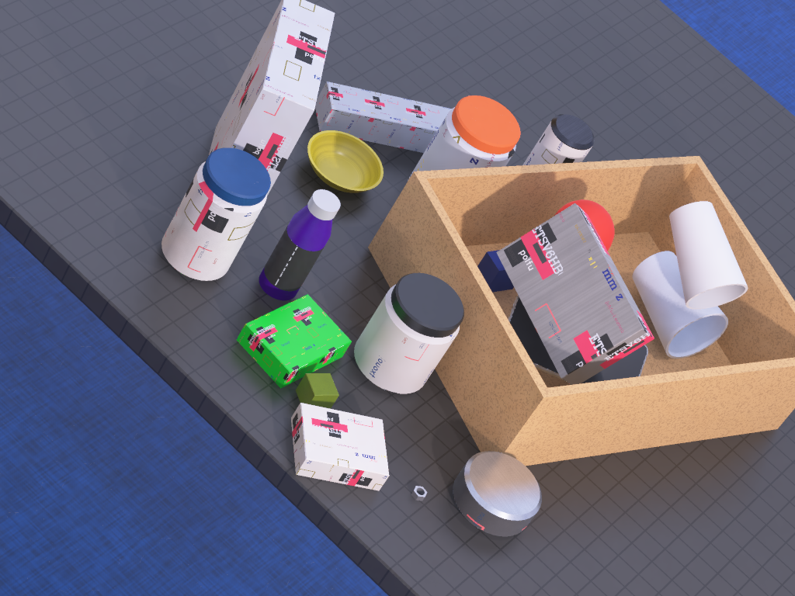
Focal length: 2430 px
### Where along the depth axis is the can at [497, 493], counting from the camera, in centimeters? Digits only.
238

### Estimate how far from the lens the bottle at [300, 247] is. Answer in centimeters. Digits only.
243

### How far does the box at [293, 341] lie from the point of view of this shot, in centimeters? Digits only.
242

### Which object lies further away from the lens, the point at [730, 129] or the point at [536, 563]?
point at [730, 129]

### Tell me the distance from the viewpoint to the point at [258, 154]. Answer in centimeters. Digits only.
243

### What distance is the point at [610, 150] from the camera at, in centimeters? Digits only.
290

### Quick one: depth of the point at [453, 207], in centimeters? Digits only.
259

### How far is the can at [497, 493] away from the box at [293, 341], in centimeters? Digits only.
25

